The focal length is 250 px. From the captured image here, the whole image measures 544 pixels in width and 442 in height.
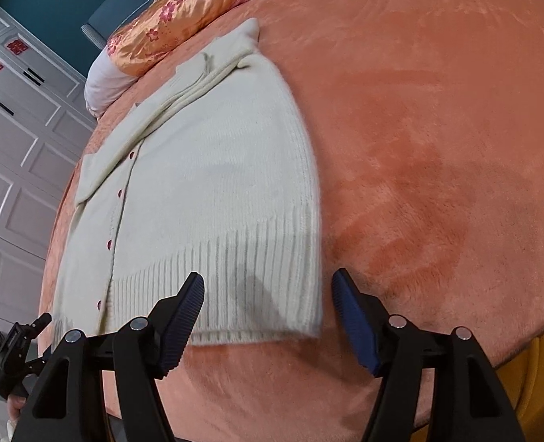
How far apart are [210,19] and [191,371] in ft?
3.241

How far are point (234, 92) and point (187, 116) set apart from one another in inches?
3.24

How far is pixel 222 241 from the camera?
16.6cm

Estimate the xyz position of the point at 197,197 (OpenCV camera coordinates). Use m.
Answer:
(-0.063, -0.020, 0.203)

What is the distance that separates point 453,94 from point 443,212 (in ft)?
0.316

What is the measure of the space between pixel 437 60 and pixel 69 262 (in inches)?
23.06

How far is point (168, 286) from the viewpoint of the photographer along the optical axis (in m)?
0.171

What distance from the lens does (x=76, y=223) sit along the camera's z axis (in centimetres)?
39.7

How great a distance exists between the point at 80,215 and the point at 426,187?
0.564 m

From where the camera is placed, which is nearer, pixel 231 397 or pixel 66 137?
pixel 231 397

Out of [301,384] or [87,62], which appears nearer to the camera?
[301,384]

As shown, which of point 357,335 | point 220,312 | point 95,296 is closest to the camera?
point 357,335

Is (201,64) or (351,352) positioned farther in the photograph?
(201,64)

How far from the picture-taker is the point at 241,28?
12.67 inches

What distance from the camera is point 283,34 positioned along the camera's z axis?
0.291m

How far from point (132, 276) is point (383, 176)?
0.723 ft

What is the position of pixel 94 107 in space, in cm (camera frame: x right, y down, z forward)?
(-87.5, -55.1, 88.4)

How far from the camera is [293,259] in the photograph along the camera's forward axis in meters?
0.133

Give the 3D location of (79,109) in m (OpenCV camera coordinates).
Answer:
(-1.529, -0.867, 1.356)

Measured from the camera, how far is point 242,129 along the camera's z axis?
0.216 meters

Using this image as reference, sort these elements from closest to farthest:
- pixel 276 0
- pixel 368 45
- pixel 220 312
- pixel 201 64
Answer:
pixel 220 312, pixel 368 45, pixel 201 64, pixel 276 0

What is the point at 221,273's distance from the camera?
0.505ft

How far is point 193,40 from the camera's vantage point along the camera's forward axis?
0.620 meters
